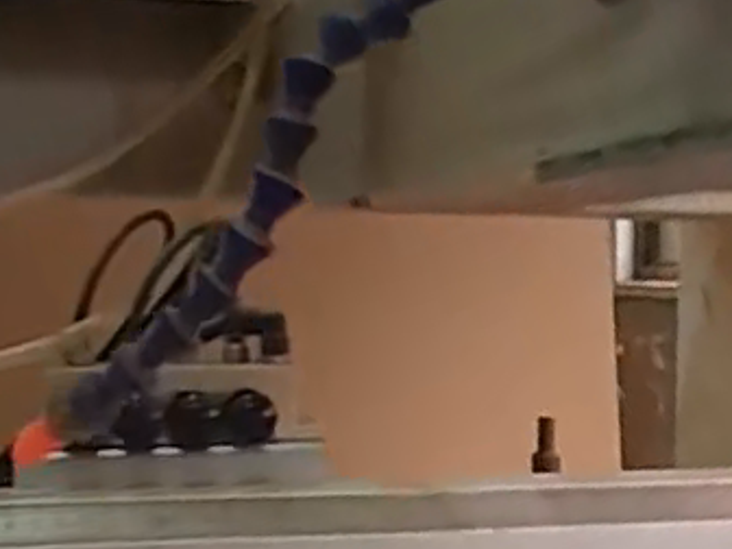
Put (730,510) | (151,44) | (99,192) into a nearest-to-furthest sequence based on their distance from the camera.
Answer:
1. (730,510)
2. (151,44)
3. (99,192)

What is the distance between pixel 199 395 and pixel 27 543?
10.3 cm

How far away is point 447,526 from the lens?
1.764ft

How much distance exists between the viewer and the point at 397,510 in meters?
0.534

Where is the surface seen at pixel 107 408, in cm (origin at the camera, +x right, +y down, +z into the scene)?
(-7.6, 4.0, 36.0)

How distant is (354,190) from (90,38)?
0.681ft

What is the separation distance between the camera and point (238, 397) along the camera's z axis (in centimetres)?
54.9

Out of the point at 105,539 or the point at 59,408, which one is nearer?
the point at 59,408

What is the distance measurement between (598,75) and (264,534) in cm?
23.4

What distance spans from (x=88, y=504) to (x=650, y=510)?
0.251 m

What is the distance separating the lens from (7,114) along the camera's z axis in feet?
2.670

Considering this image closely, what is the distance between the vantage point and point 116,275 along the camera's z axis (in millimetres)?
596

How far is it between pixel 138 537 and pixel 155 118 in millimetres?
363

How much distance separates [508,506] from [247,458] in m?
0.121

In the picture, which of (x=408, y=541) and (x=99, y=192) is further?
(x=99, y=192)

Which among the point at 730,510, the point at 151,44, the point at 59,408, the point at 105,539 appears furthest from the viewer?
the point at 151,44

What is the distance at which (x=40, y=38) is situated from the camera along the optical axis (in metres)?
0.714

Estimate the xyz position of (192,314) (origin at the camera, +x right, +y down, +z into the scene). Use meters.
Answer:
(-0.049, 0.011, 0.346)

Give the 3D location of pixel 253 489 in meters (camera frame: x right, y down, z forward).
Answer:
(-0.050, 0.096, 0.548)

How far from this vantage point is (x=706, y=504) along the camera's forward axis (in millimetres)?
564

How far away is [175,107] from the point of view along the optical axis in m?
0.785

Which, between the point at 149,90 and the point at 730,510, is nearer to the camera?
the point at 730,510

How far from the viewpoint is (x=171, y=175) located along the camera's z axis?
2.558ft
